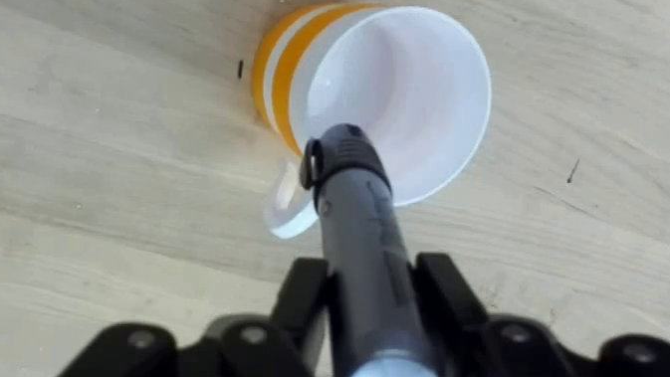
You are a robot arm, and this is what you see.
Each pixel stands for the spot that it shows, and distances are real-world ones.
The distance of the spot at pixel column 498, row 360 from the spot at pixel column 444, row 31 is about 0.180 metres.
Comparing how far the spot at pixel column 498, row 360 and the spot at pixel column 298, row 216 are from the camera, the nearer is the spot at pixel column 498, row 360.
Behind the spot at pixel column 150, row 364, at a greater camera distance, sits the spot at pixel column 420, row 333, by 0.029 metres.
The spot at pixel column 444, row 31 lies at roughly 0.278 metres from the camera.
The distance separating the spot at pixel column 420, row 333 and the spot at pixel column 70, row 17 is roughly 0.222 metres.
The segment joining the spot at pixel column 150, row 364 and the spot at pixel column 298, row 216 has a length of 0.175 metres.
